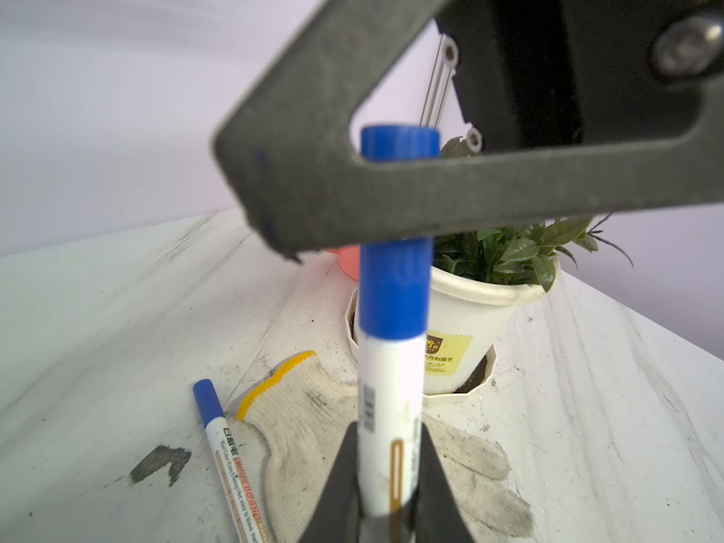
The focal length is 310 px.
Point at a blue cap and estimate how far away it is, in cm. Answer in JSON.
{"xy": [211, 410], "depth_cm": 22.3}
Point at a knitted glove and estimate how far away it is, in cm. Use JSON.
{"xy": [302, 408], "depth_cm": 24.1}
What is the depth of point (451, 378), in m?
0.260
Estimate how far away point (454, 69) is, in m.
0.079
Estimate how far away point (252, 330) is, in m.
0.297
